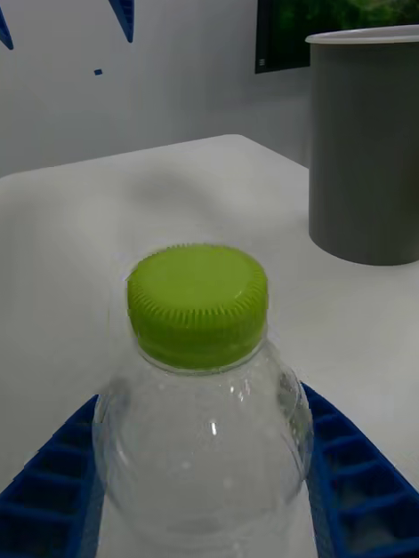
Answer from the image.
What's the camera's distance to the point at (188, 102)? Report lengths in cm.
about 168cm
how far away is the point at (297, 334) from the camera in this shot
Report lengths in cm.
about 34cm
Find the depth of the point at (217, 76). Report lengths in cm.
about 167cm
What's the z-distance of the point at (134, 213) from the camera? Report lengths in cm.
about 58cm
